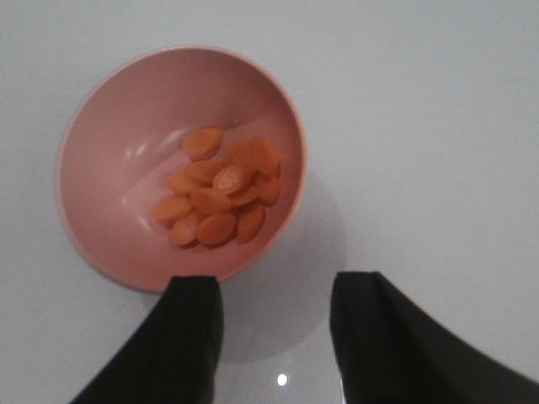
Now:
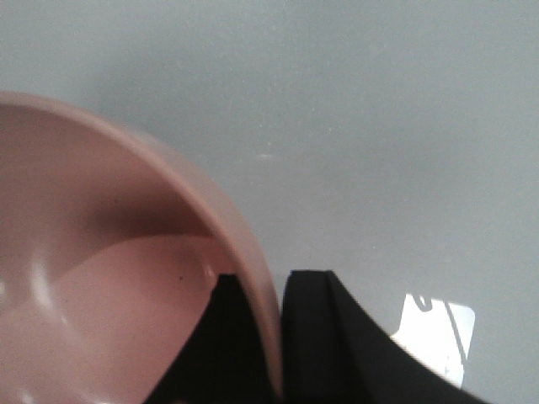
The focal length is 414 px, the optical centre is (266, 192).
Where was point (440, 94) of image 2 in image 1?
[322, 42]
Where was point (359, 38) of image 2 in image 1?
[261, 13]
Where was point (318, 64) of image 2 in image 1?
[235, 31]
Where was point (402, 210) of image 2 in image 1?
[309, 120]
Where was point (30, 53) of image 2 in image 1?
out of view
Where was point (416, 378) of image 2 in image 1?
on the gripper
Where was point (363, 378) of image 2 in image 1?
on the gripper
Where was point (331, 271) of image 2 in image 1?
on the gripper
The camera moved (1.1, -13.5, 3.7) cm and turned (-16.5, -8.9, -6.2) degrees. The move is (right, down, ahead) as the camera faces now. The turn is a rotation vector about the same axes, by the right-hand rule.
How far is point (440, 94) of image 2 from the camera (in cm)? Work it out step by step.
Same point in image 1: (322, 42)
Lens distortion: small
With the camera's turn undone = (322, 42) rotated by (16.5, 8.9, 6.2) degrees = (432, -111)
Parallax in y = -111 - 94 = -205 px
Pixels from centre = -111 - 192 = -303 px
Depth = (focal length · move down - pixels from centre · move ahead) / parallax = (414 · (-13.5) - (-303) · 3.7) / (-205) = (-5589 - (-1121.1)) / (-205) = -4467.9 / (-205) = 21.8 cm
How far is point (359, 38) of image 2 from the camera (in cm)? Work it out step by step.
Same point in image 1: (261, 13)
Lens distortion: small
With the camera's turn undone = (261, 13) rotated by (16.5, 8.9, 6.2) degrees = (363, -154)
Parallax in y = -154 - 38 = -192 px
Pixels from centre = -154 - 192 = -346 px
Depth = (focal length · move down - pixels from centre · move ahead) / parallax = (414 · (-13.5) - (-346) · 3.7) / (-192) = (-5589 - (-1280.2)) / (-192) = -4308.8 / (-192) = 22.4 cm
